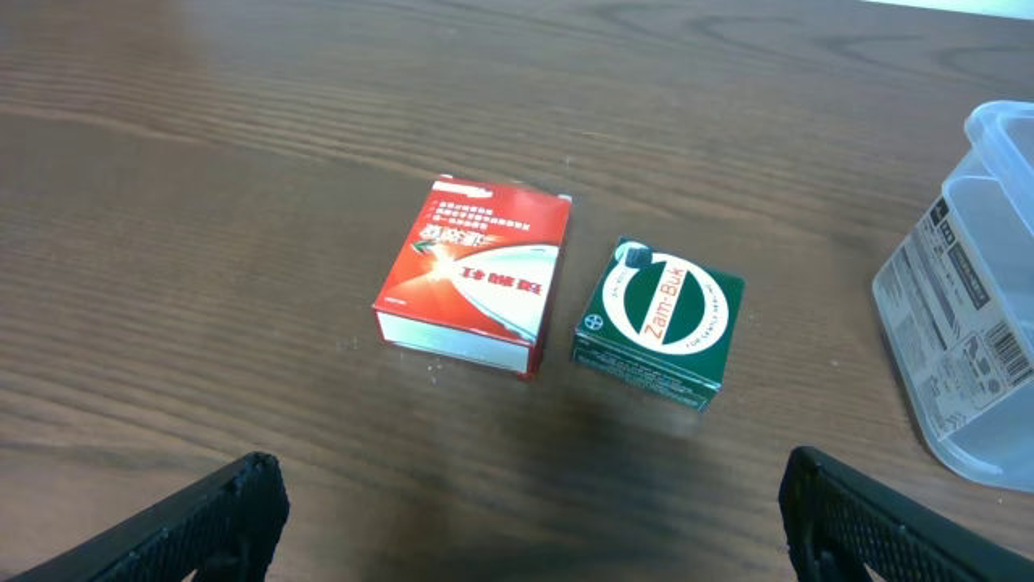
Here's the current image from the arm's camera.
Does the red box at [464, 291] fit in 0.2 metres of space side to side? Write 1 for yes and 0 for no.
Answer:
1
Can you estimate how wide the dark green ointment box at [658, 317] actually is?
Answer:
0.061 metres
